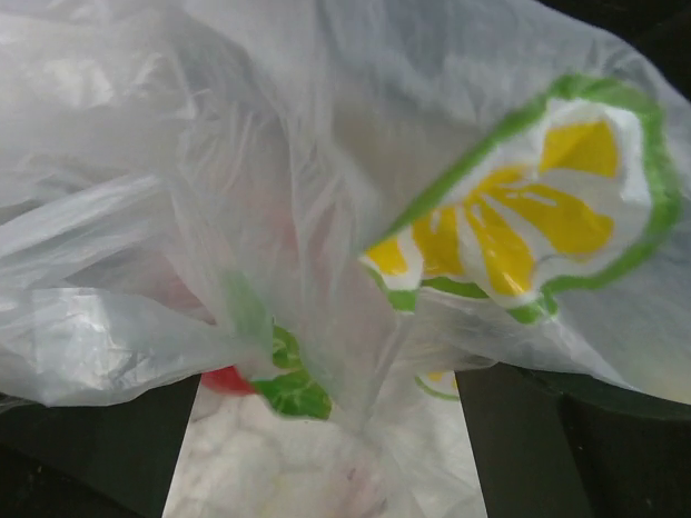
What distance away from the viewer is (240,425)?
22.8 cm

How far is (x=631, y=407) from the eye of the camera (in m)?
0.067

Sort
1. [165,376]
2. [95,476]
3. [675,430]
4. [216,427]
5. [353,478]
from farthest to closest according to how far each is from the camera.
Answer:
[353,478] > [216,427] > [165,376] > [95,476] > [675,430]

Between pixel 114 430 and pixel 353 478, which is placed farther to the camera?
pixel 353 478

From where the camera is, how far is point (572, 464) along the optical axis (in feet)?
0.227

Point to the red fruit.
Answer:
[227, 379]

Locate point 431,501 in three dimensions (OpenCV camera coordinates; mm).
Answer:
(56, 159, 280)

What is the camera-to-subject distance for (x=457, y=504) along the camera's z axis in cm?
29.0

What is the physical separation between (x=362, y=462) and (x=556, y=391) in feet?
0.681

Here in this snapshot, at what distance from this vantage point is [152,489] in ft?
0.349

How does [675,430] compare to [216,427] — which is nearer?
[675,430]

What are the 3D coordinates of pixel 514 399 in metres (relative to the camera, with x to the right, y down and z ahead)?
(0.036, 0.030, 0.093)

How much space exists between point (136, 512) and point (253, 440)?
138mm

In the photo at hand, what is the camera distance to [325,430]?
25.1cm

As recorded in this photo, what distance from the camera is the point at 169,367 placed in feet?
0.381

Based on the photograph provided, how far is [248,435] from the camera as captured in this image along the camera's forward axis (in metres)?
0.229

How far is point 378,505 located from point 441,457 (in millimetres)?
54
